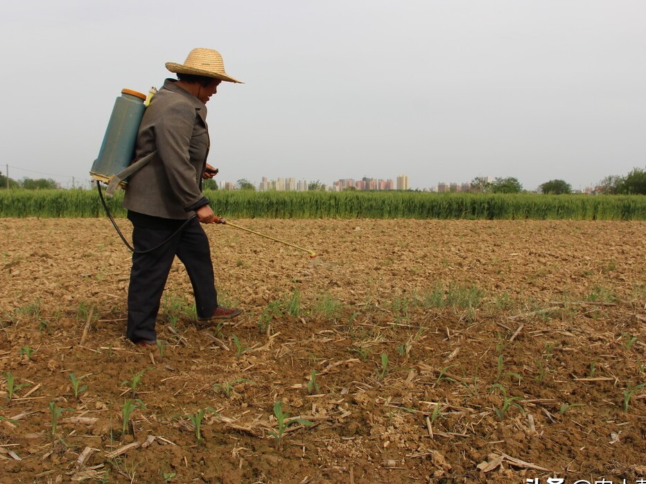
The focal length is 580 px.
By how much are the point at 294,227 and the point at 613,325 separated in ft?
24.5

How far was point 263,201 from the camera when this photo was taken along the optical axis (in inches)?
648

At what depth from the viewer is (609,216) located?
1775 centimetres

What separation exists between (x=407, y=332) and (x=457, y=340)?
12.2 inches

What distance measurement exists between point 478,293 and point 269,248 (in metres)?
3.52

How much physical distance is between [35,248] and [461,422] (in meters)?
5.99

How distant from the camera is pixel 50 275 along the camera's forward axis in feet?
16.8

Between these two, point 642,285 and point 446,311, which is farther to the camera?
point 642,285

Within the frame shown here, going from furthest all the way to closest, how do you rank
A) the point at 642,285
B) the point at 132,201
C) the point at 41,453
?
the point at 642,285, the point at 132,201, the point at 41,453

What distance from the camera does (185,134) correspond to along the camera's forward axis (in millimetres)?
3124

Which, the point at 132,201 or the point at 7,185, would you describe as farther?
the point at 7,185

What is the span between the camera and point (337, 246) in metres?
7.81

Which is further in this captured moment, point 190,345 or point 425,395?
point 190,345

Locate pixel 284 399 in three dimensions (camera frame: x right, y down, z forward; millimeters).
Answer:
(-176, 714, 2637)

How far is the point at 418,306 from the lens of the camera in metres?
4.10

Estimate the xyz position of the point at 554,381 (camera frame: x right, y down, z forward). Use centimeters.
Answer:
(114, 69, 292)

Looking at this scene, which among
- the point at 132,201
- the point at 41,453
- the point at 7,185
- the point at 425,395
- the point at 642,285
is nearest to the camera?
the point at 41,453

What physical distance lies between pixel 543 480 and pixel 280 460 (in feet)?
3.12

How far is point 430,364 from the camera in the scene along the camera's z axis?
3.06 metres

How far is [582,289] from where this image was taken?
5.24m

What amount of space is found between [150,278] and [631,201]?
1832 centimetres

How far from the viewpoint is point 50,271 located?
17.5 ft

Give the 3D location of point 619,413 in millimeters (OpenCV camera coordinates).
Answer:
(1311, 759, 2635)
